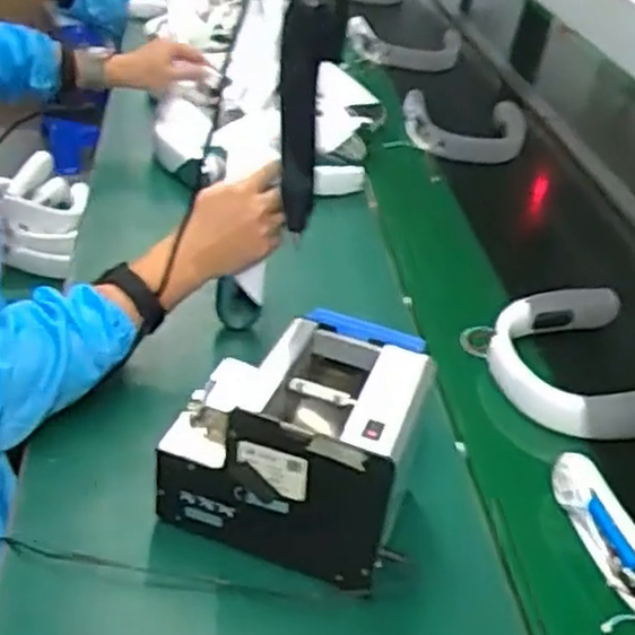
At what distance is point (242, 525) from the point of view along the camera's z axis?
2.194 feet

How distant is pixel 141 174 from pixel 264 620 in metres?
0.721

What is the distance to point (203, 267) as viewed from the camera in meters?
0.814

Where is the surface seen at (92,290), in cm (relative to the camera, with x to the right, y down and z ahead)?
(-20.7, -2.5, 77.7)

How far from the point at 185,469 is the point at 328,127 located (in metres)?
0.857

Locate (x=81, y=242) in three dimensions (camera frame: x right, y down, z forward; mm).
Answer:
(-317, -102, 1136)

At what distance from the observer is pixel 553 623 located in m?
0.711

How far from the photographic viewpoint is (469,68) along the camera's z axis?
1.842 m

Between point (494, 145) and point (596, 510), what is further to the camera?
point (494, 145)

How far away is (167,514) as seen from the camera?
2.237ft

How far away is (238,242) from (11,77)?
52.9cm

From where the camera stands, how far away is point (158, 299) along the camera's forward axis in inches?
31.03

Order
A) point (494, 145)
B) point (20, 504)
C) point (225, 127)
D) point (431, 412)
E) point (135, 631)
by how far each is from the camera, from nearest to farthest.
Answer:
point (135, 631) < point (20, 504) < point (431, 412) < point (225, 127) < point (494, 145)

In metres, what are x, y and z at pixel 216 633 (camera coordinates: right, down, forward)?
(-0.073, 0.228, 0.626)

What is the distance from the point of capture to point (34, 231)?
56.05 inches

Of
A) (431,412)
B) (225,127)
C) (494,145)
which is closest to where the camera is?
(431,412)

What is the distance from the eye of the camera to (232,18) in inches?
63.44

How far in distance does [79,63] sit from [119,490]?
2.357 feet

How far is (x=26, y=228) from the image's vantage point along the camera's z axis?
142.1cm

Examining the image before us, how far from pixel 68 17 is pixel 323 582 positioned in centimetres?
237.4

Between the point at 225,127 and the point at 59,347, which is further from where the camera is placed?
the point at 225,127

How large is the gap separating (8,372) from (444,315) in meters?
0.674

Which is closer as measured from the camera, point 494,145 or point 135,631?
point 135,631
